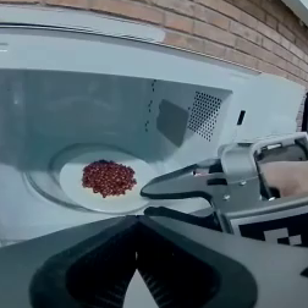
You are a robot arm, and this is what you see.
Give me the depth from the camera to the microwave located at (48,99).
Maybe 0.350m.
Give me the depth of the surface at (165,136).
Maybe 0.383m.
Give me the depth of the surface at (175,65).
Maybe 0.166m.
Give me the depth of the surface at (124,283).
Maybe 0.103m.
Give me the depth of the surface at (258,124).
Maybe 0.247m.
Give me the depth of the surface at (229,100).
Maybe 0.231m.
